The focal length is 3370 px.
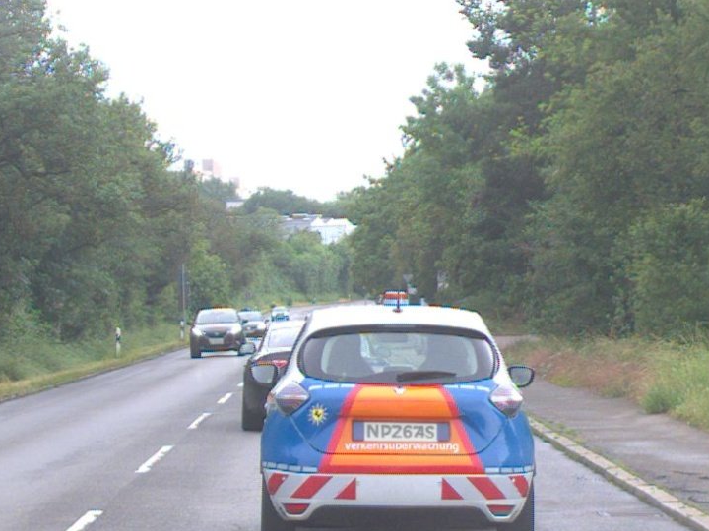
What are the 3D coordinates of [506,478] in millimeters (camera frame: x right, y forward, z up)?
(891, 19747, -1239)

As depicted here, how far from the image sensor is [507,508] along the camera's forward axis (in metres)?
19.7

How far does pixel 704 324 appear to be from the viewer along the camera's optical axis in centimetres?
5533

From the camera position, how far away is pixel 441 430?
1987 centimetres

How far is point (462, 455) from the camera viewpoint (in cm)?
1976

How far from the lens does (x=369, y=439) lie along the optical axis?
65.2ft

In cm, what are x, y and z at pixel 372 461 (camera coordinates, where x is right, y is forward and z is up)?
(10, 1975, -115)

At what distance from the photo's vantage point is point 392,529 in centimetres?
1980

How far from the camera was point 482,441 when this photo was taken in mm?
19897

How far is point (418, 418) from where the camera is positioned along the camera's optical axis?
65.1 ft

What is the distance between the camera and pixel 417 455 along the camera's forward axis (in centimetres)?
1975
